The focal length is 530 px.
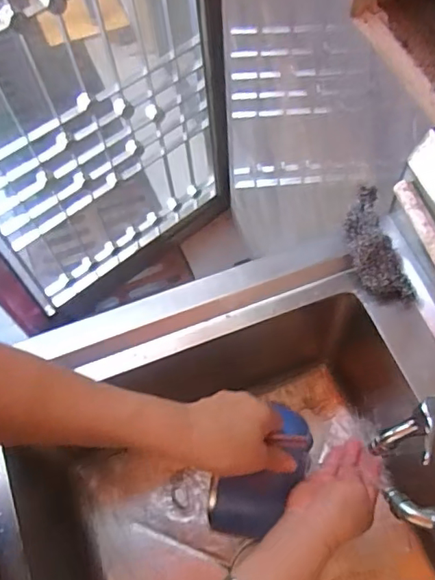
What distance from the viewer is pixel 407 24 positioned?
64.2 cm

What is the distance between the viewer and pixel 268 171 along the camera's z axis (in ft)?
5.004

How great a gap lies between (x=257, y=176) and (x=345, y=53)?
0.425m

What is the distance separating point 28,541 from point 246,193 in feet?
3.890

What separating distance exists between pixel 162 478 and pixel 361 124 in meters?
1.067

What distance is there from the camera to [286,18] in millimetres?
1142

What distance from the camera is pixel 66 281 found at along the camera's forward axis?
4.576ft

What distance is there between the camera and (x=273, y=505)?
0.509 meters

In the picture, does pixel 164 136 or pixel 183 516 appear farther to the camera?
pixel 164 136

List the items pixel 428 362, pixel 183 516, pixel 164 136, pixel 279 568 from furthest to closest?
pixel 164 136 → pixel 183 516 → pixel 428 362 → pixel 279 568

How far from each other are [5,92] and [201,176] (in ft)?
1.977

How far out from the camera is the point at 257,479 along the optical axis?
511mm

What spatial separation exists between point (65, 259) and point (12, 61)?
69.4 centimetres

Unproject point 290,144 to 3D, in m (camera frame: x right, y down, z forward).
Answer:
(0.204, -0.384, 1.446)

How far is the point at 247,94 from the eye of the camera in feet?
4.266

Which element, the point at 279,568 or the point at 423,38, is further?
the point at 423,38

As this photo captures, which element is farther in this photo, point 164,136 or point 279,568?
point 164,136

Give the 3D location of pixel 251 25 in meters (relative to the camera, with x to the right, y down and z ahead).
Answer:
(0.079, -0.545, 1.157)

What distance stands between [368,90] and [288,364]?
0.856 m

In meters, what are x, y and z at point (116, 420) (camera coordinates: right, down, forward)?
(-0.074, 0.099, 0.393)

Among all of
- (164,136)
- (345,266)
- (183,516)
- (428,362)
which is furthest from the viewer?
(164,136)

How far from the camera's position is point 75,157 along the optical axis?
1.139 metres

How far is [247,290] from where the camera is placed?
600 mm
